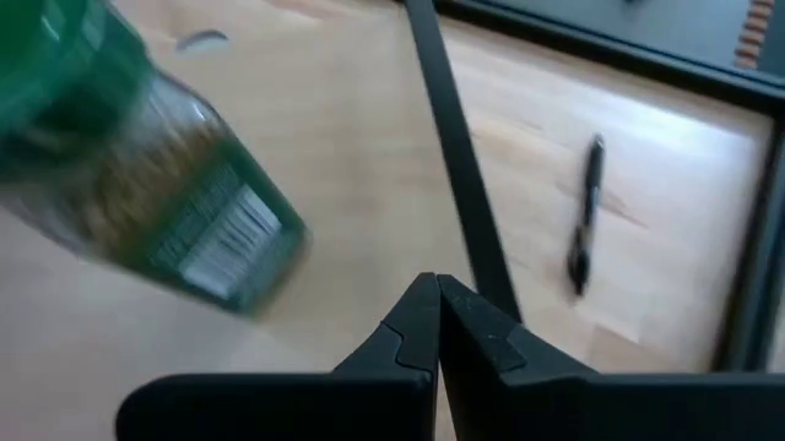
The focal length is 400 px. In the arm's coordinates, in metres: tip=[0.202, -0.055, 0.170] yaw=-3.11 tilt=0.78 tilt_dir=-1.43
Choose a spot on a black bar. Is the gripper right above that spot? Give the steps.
Black bar: pixel (460, 165)
Where the gripper would land: (444, 355)
Offset right in the picture: about 0.020 m
Offset up in the picture: about 0.153 m
Picture right, in the arm's axes = (cos(yaw), sin(yaw)) = (cos(-3.11), sin(-3.11)) = (-1.000, -0.032)
Picture up, in the arm's axes = (-sin(yaw), cos(yaw)) = (0.032, -1.000)
Move = offset right * picture right + offset up * picture up = 0.020 * (-1.000, -0.032) + 0.153 * (0.032, -1.000) = (-0.015, -0.154) m
New position = tip + move = (0.202, -0.055) + (-0.015, -0.154) = (0.187, -0.209) m
Distance to move = sqrt((-0.015)^2 + (-0.154)^2) = 0.155 m
Lined up (within 0.02 m)? 0.155 >= 0.02, so no
